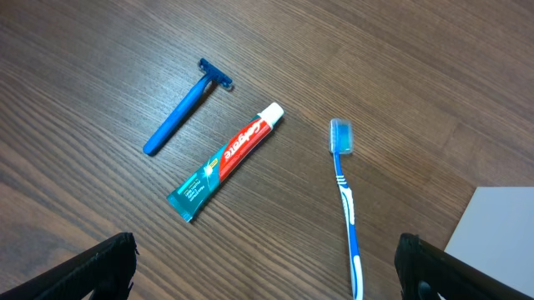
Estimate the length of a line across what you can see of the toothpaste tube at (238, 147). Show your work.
Actual size ≈ 14.4 cm
Edge pixels: (176, 210), (280, 106)
Apparent size = √((280 - 176)² + (210 - 106)²) = 147 px
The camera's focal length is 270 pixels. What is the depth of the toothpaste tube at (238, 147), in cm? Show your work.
Distance = focal length · actual size / apparent size = 270 · 14.4 / 147 = 26.4 cm
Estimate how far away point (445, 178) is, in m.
0.30
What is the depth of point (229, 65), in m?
0.30
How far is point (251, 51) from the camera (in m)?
0.30
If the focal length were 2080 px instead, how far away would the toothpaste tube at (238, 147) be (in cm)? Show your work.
Distance = focal length · actual size / apparent size = 2080 · 14.4 / 147 = 203.8 cm
